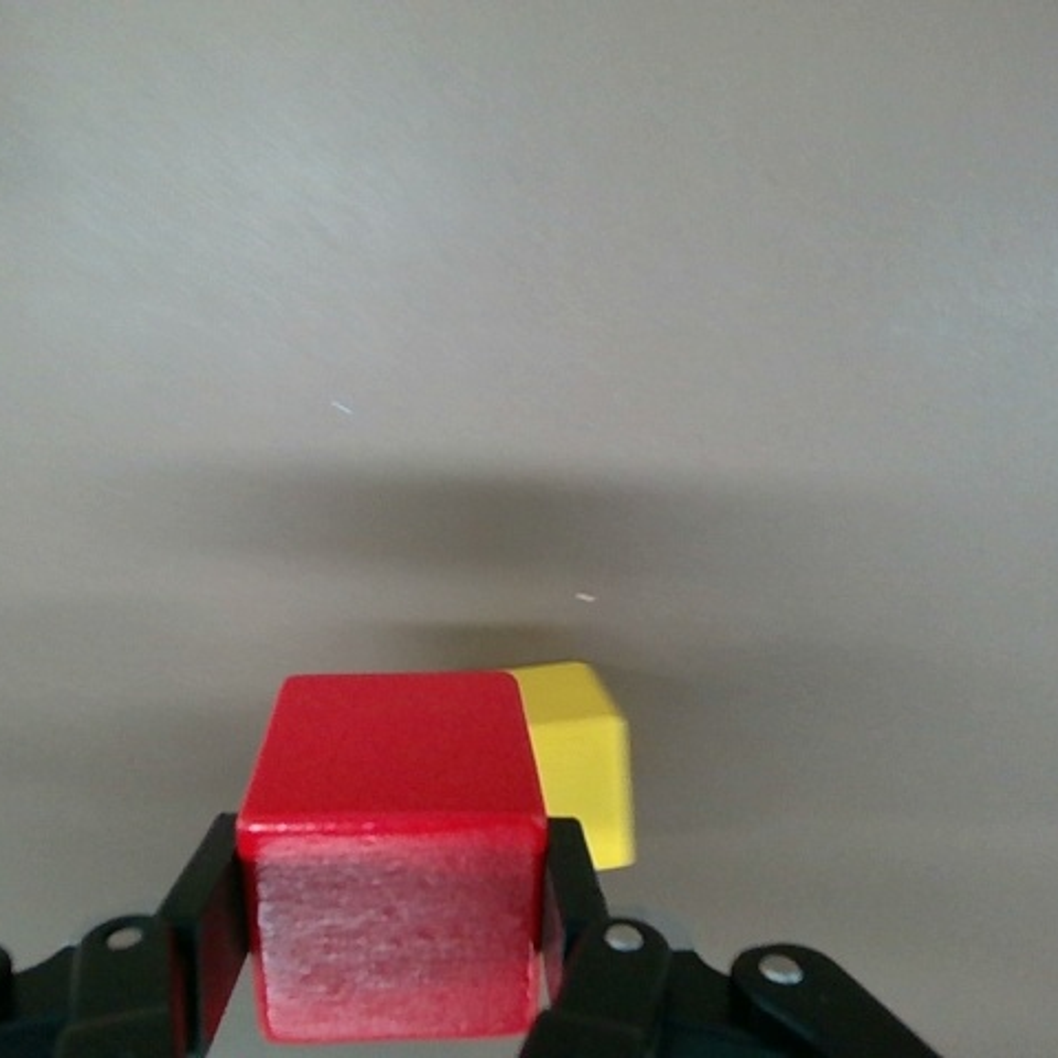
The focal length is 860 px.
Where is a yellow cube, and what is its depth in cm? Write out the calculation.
Position in the image: (578, 726)
Opposite edges: (559, 663), (613, 868)
Apparent span = sqrt((613 - 559)^2 + (868 - 663)^2) = 212 px
Physical span: about 6.3 cm
Depth = focal length * physical span / apparent span = 860 * 6.3 / 212 = 25.6 cm
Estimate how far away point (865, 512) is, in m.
0.285
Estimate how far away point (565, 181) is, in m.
0.258
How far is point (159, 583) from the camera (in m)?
0.275
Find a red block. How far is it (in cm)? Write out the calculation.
Position in the image: (391, 821)
Opposite edges: (243, 861), (543, 851)
Apparent span = sqrt((543 - 243)^2 + (861 - 851)^2) = 300 px
Physical span: about 4.8 cm
Depth = focal length * physical span / apparent span = 860 * 4.8 / 300 = 13.8 cm
